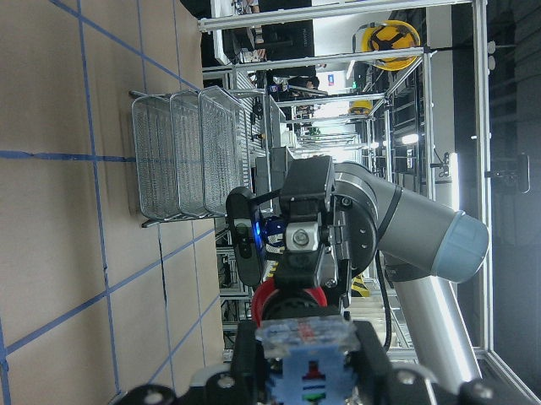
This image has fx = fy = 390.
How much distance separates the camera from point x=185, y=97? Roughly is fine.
It's 82 centimeters away.

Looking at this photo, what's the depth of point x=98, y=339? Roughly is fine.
It's 67 centimeters away.

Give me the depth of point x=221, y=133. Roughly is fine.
I'd estimate 92 centimeters.

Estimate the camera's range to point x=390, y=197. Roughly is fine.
It's roughly 41 centimeters from the lens.

